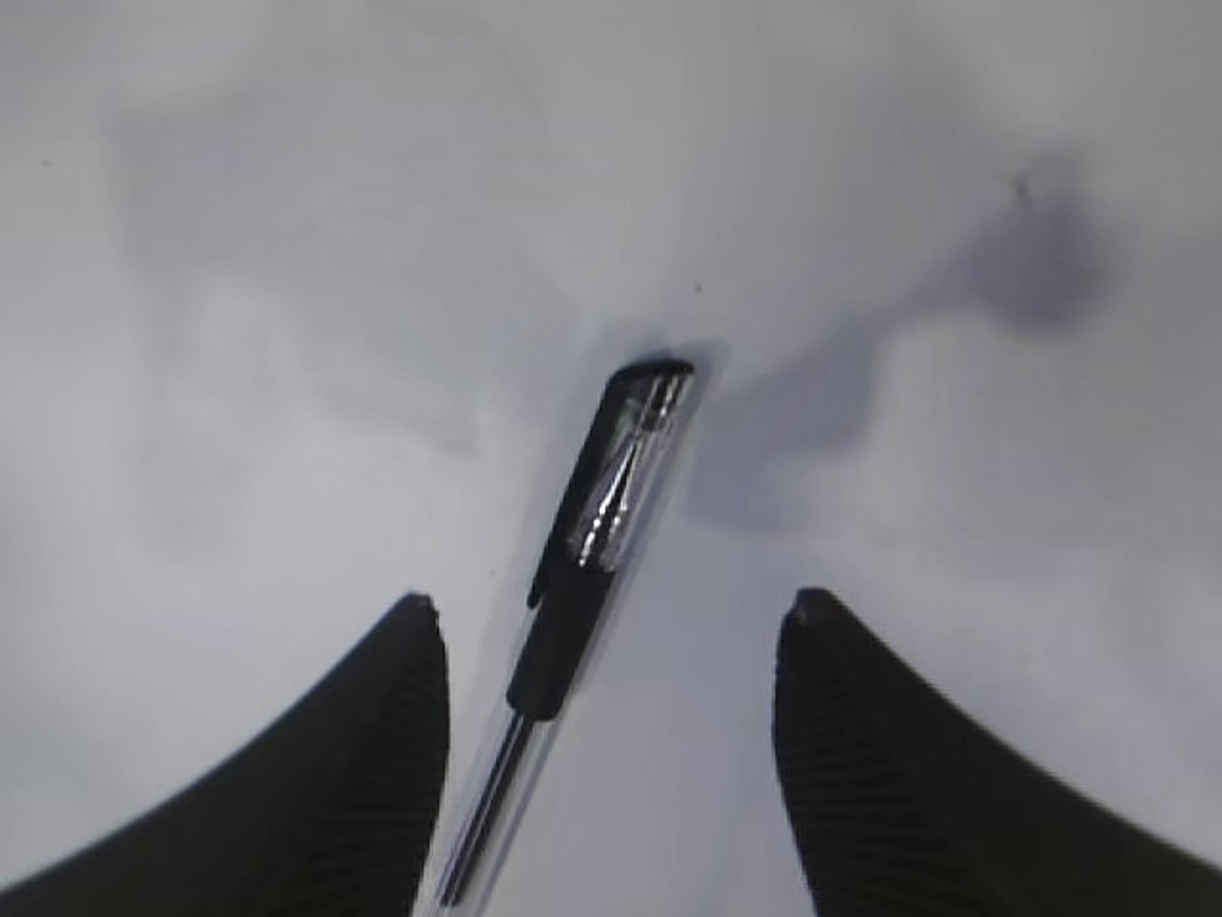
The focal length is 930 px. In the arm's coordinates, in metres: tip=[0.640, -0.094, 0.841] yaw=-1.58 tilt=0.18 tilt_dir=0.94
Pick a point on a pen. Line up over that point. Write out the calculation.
Pen: at (634, 428)
Where the gripper would land: (635, 500)
Offset right in the picture ≈ 0.000 m
Offset up in the picture ≈ 0.012 m
Picture right, in the arm's axes = (cos(yaw), sin(yaw)) = (cos(-1.58), sin(-1.58)) = (-0.009, -1.000)
Picture up, in the arm's axes = (-sin(yaw), cos(yaw)) = (1.000, -0.009)
Move = offset right × picture right + offset up × picture up = 0.000 × (-0.009, -1.000) + 0.012 × (1.000, -0.009) = (0.012, 0.000) m
New position = tip + move = (0.640, -0.094) + (0.012, 0.000) = (0.652, -0.094) m
Length of the move = √(0.012² + 0.000²) = 0.012 m
Already lined up (within 0.02 m)? 0.012 < 0.02, so yes
